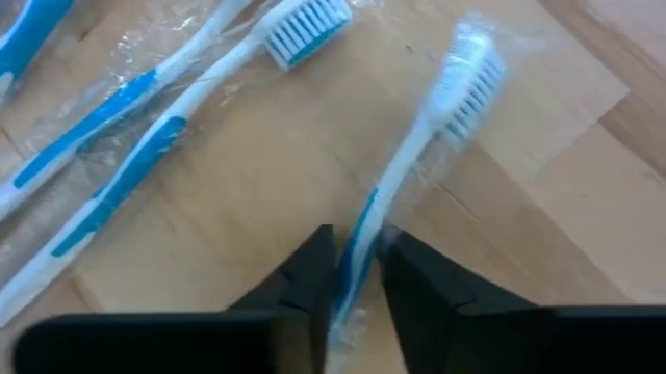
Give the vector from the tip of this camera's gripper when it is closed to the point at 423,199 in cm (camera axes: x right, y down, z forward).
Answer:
(1.4, -1.4, -2.0)

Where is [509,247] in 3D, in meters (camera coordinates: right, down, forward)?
(0.048, 0.017, 0.090)

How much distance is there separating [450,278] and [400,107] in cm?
4.5

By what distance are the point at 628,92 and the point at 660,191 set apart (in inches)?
1.07

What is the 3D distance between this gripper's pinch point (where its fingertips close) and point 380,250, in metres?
0.020

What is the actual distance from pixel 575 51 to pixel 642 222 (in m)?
0.048

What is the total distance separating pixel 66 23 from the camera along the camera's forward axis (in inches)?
4.05

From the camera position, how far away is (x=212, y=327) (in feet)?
0.110

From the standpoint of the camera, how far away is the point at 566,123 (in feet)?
0.283

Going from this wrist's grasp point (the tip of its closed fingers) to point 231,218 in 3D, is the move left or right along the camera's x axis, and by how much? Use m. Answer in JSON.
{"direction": "left", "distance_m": 0.038}

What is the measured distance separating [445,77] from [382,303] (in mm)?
62

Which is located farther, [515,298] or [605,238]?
[605,238]

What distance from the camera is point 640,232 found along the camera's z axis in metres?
0.088

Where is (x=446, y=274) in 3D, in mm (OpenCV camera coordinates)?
(24, 19, 71)

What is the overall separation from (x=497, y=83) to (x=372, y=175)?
40 millimetres

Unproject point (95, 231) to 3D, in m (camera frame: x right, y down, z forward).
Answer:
(-0.071, 0.014, 0.100)

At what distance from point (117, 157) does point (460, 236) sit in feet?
0.333

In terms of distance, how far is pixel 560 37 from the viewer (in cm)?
8.6

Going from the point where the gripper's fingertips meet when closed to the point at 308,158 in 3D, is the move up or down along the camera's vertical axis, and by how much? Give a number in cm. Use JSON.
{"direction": "up", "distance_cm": 2.5}

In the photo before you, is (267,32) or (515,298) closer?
(515,298)

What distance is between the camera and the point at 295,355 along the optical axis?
42mm

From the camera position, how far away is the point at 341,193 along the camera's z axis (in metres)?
0.091

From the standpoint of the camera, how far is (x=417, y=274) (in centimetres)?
7.4

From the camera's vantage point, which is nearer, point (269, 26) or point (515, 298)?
point (515, 298)

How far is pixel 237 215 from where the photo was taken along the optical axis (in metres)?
0.093
